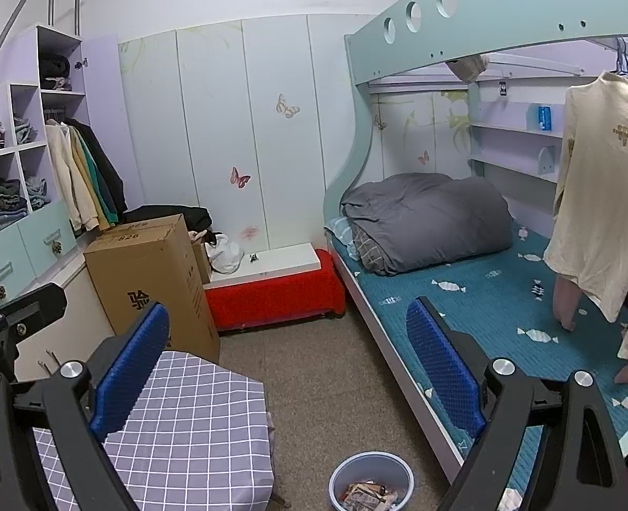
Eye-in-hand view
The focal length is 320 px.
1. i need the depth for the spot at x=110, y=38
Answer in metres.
1.286 metres
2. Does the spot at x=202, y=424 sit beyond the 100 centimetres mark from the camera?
No
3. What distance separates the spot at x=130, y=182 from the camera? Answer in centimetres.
165.7 centimetres
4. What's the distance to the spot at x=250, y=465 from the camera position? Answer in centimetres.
46.0 centimetres
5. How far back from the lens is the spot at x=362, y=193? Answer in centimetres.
185.3 centimetres
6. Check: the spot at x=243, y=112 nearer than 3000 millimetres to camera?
Yes
